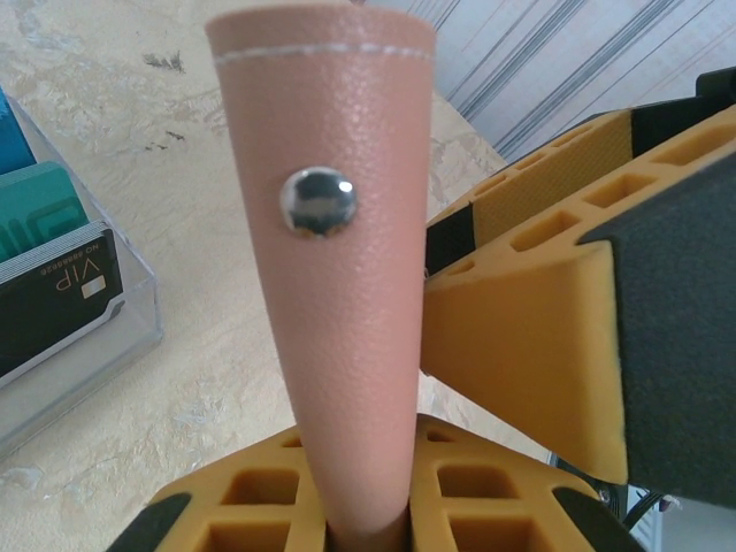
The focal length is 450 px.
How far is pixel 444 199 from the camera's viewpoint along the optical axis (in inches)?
18.11

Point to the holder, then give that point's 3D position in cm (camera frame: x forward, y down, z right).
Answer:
(334, 230), at (4.0, -0.4, -0.3)

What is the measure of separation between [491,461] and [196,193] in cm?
27.9

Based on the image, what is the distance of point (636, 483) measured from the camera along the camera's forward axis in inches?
2.43

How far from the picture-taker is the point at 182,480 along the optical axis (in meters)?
0.068

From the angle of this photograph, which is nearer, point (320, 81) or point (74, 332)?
point (320, 81)

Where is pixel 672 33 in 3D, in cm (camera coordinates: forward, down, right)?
(49.2, -26.5, 34.2)

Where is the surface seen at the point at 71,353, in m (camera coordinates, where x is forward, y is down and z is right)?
(0.216, 0.039, -0.142)

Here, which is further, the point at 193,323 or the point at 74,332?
the point at 193,323

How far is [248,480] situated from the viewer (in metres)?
0.071

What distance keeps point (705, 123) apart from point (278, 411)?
9.42 inches

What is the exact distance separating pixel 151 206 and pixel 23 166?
0.269 feet

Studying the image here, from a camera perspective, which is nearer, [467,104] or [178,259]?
[178,259]

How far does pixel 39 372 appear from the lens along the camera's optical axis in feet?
0.675

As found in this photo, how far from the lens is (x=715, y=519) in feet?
1.448

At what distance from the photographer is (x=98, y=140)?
280mm

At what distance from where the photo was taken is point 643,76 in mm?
524

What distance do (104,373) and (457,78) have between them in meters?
0.576
